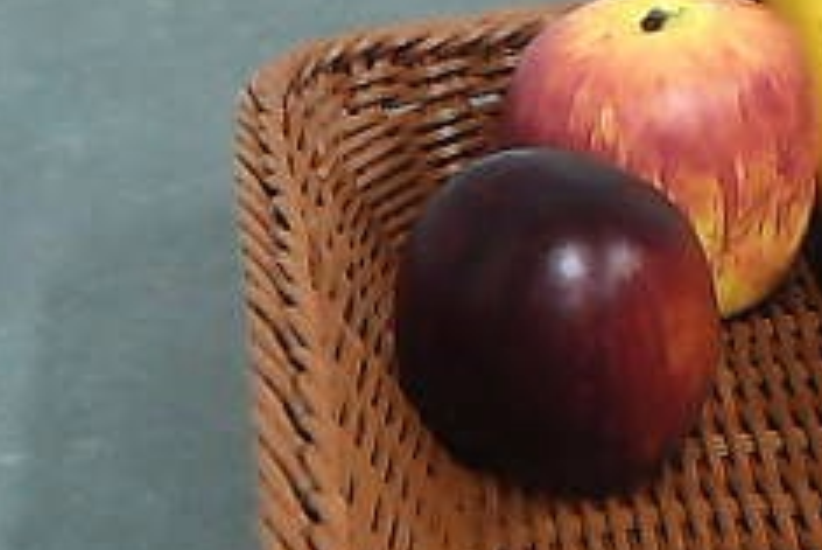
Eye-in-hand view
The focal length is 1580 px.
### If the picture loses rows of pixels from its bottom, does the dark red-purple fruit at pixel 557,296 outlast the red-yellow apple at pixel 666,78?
No

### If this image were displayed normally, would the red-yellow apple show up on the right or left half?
Right

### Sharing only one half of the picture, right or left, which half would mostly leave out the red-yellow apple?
Left

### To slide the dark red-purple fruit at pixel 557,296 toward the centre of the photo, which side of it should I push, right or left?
Right

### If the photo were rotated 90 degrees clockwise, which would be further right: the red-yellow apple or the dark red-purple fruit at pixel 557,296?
The red-yellow apple

